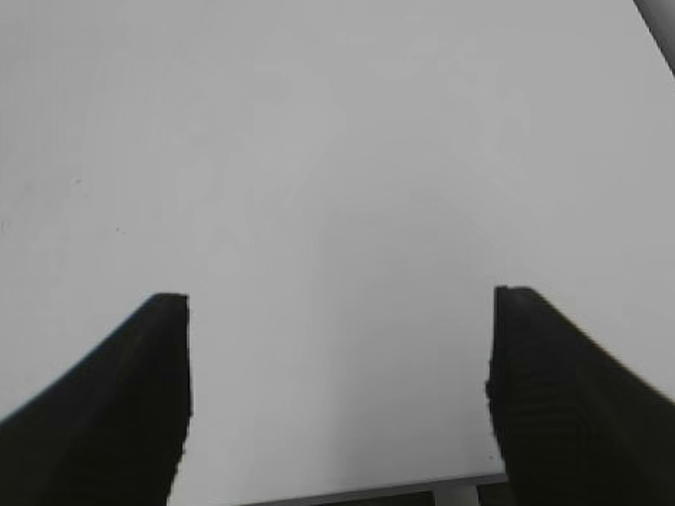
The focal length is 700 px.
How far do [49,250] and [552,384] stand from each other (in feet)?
1.224

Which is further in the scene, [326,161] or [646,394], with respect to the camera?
[326,161]

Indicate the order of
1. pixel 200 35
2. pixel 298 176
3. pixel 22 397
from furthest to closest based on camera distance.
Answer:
1. pixel 200 35
2. pixel 298 176
3. pixel 22 397

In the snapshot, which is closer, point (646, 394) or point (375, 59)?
point (646, 394)

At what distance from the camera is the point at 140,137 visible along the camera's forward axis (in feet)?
1.481

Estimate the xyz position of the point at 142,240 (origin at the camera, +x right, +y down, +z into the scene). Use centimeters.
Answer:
(-11.2, -0.7, 41.1)

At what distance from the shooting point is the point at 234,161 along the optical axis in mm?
436

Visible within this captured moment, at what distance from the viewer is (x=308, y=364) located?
14.42 inches

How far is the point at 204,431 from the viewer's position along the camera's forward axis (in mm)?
353

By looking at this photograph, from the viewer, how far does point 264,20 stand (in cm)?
50.0

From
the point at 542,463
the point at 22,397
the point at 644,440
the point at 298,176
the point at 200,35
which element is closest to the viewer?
the point at 644,440

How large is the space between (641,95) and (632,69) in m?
0.023

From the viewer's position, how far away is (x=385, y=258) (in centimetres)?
39.5

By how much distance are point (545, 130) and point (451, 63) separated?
0.265ft

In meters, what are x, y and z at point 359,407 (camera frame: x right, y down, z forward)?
(0.011, 0.075, 0.354)

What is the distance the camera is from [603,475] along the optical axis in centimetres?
7.7

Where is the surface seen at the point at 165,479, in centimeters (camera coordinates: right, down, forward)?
(-2.6, 3.3, 10.9)

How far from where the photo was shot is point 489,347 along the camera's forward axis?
14.35 inches

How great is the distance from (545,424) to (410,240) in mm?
305

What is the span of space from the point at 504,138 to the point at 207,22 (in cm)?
23.2

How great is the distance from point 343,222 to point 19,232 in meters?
0.190

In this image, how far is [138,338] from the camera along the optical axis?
10.0 centimetres

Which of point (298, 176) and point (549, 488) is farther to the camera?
point (298, 176)
